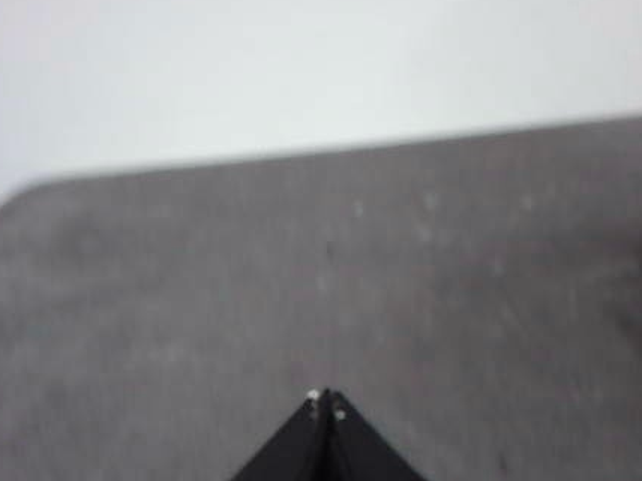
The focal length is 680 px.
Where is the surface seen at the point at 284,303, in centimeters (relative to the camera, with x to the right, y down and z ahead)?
(-2.5, 4.3, 46.4)

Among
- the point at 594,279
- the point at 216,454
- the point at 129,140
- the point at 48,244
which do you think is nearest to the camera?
the point at 216,454

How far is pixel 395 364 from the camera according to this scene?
386mm

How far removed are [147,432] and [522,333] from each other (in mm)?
222

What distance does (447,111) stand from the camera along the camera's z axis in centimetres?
78.0

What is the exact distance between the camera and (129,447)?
34.5cm

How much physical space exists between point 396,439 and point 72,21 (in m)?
0.584

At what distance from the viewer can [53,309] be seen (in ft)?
1.610

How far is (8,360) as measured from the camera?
435 millimetres

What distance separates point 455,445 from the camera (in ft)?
1.058

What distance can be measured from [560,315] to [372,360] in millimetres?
121

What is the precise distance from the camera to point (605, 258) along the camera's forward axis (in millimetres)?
474

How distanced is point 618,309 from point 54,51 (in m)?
0.606

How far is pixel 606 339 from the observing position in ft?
1.272

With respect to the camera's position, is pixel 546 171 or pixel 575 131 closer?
pixel 546 171

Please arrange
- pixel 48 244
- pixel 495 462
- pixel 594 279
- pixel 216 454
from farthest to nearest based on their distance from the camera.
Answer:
1. pixel 48 244
2. pixel 594 279
3. pixel 216 454
4. pixel 495 462

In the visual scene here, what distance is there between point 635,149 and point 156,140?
0.497m

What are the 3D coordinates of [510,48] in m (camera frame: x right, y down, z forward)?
(0.207, -0.209, 0.756)

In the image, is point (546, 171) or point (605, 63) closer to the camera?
point (546, 171)

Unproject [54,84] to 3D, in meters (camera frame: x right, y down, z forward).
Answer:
(-0.284, -0.166, 0.742)

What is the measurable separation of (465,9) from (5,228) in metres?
0.518

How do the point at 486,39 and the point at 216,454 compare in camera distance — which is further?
the point at 486,39

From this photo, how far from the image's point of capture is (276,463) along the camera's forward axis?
0.098 m
